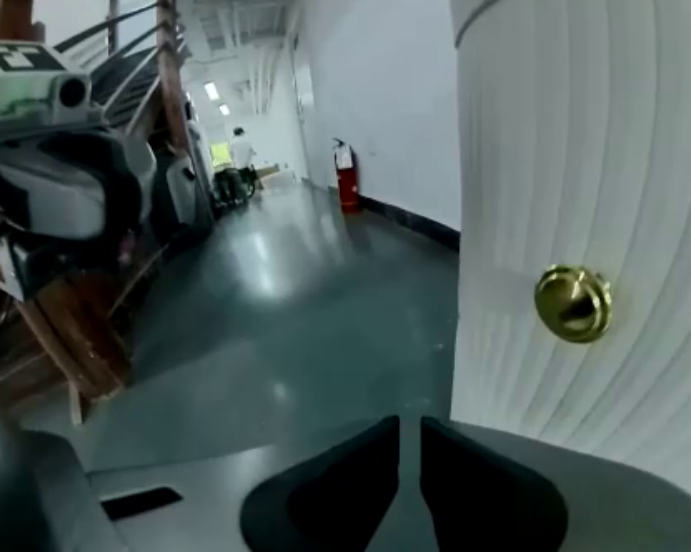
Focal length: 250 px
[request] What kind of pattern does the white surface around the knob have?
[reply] Long vertical grooves or ridges
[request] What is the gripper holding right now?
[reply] Nothing
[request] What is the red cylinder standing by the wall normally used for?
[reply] Putting out fires
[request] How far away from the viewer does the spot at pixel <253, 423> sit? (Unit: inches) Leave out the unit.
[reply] 18.1
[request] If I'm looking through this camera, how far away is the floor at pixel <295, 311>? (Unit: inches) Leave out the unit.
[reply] 31.3
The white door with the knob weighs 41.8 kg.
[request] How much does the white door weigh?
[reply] 41.8 kg
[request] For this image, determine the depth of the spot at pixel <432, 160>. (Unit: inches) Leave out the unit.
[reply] 36.6
